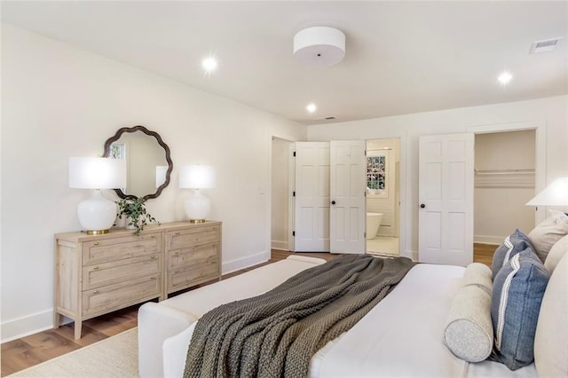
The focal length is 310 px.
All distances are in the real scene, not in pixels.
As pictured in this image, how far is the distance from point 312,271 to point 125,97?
2525 millimetres

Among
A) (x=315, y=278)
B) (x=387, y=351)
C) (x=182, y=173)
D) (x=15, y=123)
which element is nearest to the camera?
(x=387, y=351)

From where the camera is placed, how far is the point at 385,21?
2.29 metres

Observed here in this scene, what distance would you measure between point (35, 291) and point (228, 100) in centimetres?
297

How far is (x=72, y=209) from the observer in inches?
108

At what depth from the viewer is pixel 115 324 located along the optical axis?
267 cm

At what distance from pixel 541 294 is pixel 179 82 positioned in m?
3.69

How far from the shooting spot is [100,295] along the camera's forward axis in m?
2.55

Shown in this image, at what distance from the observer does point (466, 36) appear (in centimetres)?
251

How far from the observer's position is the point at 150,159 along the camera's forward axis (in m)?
3.38

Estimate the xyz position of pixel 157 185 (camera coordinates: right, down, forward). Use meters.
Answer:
(-1.39, -0.04, 3.46)

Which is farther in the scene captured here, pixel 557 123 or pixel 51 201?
pixel 557 123

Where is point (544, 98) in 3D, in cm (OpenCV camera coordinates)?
(352, -123, 425)

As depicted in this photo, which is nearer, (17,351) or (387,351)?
(387,351)

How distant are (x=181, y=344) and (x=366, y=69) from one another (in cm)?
294

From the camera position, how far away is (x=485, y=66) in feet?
10.3

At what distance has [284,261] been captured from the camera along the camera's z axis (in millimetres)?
2625

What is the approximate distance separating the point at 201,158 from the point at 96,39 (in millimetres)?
1673

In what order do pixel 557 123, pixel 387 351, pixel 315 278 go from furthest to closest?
1. pixel 557 123
2. pixel 315 278
3. pixel 387 351

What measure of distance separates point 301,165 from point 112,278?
151 inches

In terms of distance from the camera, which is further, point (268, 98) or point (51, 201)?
point (268, 98)

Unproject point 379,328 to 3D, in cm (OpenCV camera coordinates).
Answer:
(41, 59, 134)

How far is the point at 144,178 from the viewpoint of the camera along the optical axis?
131 inches
